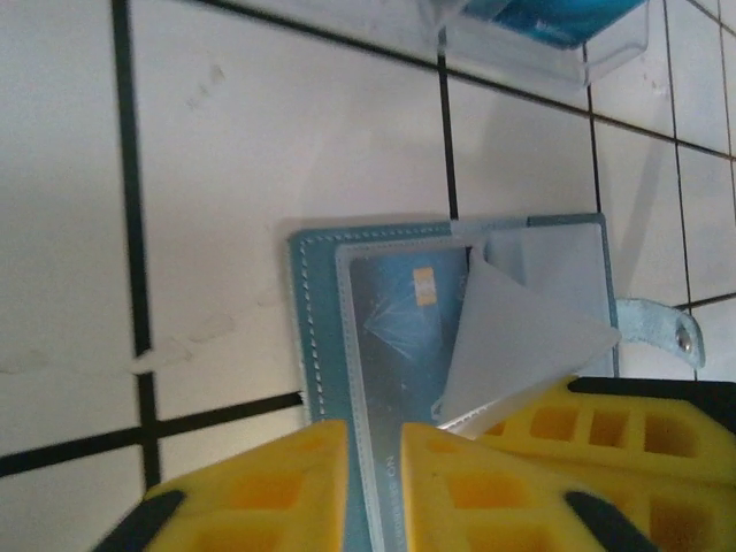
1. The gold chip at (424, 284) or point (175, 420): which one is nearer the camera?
Point (175, 420) is closest.
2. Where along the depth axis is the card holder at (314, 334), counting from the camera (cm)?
It's 12 cm away.
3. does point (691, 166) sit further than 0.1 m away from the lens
yep
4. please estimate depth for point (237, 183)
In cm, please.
Maybe 11 cm.
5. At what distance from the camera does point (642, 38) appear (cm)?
25 cm or so.
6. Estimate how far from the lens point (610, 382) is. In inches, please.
Point (610, 382) sits about 4 in away.
